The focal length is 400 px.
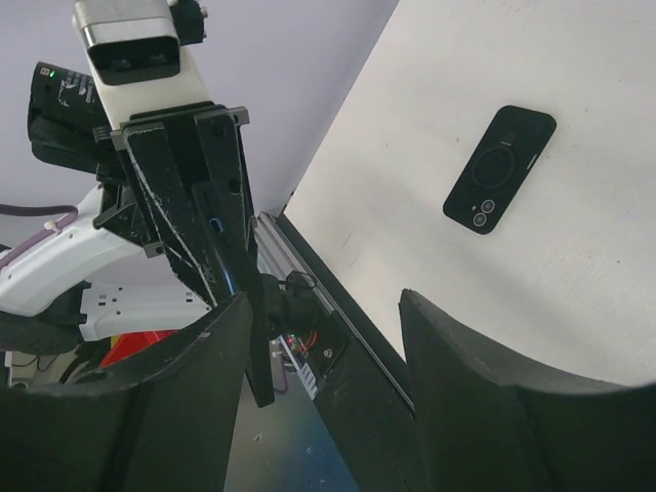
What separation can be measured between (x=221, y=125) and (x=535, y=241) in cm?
34.6

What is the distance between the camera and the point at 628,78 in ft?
1.28

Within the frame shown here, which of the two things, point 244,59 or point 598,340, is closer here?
point 598,340

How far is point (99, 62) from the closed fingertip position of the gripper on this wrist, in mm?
162

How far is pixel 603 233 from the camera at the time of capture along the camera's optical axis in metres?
0.38

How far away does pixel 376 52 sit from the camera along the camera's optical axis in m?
0.70

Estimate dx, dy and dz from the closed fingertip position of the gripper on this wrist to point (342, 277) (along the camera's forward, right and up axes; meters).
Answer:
(0.487, 0.023, -0.024)

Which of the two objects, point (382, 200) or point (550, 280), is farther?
point (382, 200)

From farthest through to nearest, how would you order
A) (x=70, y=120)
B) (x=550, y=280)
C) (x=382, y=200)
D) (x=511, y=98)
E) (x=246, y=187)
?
(x=382, y=200) > (x=511, y=98) > (x=550, y=280) > (x=70, y=120) > (x=246, y=187)

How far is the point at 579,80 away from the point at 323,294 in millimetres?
444

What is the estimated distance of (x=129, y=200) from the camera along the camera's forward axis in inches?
13.28

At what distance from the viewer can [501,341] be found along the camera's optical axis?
1.389 feet

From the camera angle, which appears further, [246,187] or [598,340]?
[598,340]

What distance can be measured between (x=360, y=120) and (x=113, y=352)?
0.68m

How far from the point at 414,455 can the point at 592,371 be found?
0.22 metres

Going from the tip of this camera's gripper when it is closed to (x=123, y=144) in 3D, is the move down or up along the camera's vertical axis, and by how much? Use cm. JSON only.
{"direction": "up", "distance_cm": 7.7}

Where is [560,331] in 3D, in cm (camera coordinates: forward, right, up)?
(38.3, 22.3, -7.8)

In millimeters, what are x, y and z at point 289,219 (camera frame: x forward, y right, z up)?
(795, -79, 62)

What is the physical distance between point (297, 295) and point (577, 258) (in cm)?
41.2

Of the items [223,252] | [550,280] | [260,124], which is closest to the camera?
[223,252]

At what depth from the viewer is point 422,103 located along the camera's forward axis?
59.1 centimetres

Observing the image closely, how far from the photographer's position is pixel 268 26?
628 mm

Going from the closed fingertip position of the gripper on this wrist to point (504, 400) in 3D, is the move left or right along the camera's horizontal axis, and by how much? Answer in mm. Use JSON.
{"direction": "right", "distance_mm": 28}

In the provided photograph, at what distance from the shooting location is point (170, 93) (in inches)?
8.75

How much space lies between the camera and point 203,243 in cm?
22.6

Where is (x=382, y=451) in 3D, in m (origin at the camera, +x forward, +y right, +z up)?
(0.498, 0.067, -0.250)

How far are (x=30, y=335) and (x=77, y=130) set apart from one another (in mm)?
279
